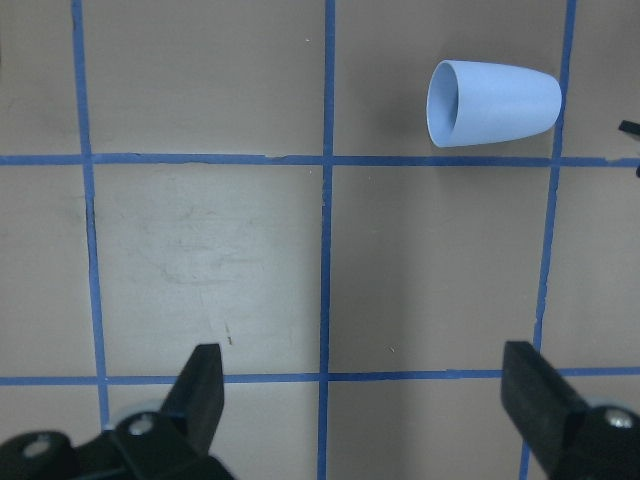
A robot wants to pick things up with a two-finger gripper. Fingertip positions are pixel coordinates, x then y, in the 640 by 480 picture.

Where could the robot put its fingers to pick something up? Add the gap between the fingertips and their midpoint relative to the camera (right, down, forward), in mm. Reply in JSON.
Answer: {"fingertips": [[490, 154], [498, 53]], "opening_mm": 90, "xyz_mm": [154, -124, 432]}

